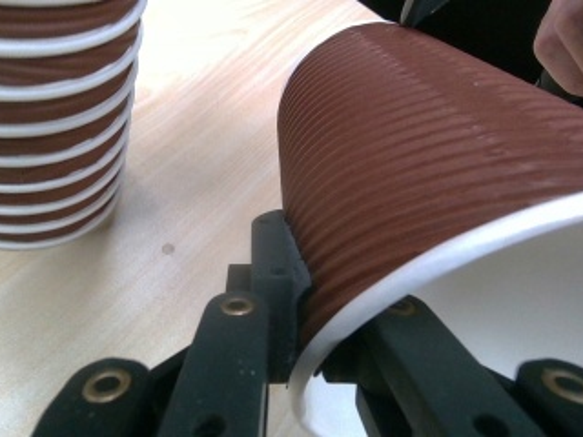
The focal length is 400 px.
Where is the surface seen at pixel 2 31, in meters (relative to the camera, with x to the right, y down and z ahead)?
(-0.069, -0.045, 0.089)

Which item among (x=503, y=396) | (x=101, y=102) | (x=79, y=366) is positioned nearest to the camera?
(x=503, y=396)

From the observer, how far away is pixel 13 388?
5.39 inches

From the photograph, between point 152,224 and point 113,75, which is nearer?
point 113,75

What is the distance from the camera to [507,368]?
15.0 cm

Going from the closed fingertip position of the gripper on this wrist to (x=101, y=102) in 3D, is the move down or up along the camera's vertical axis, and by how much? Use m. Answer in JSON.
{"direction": "up", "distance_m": 0.047}

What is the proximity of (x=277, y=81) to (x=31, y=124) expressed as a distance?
0.723ft

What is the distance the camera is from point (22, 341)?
5.73 inches

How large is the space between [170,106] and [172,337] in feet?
0.48

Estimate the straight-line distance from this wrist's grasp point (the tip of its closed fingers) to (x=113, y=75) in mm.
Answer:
79

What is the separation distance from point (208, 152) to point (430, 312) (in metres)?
0.19

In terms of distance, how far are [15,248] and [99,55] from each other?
3.93 inches

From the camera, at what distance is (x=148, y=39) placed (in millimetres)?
272

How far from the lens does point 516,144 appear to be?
0.07m

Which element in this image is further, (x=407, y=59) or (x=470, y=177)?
(x=407, y=59)

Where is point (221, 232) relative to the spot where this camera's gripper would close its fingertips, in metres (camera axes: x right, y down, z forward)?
(-0.038, 0.000, 0.099)

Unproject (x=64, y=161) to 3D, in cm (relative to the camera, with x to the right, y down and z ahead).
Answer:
(-8.2, -2.1, 13.5)

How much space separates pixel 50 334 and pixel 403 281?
147mm

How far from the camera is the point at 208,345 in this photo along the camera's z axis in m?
0.06

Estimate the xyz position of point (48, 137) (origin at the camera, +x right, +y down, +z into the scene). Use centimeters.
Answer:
(-7.9, -2.6, 12.2)

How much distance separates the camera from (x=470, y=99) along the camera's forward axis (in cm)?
9.0

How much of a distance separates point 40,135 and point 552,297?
0.576 feet

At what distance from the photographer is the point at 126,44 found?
0.12m

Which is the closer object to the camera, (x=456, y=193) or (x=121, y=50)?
(x=456, y=193)

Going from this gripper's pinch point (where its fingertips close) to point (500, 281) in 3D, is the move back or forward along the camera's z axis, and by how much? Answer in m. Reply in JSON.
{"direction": "forward", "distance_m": 0.040}

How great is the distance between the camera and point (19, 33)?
91 mm

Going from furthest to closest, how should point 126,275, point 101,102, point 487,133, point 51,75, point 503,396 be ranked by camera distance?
point 126,275
point 101,102
point 51,75
point 487,133
point 503,396
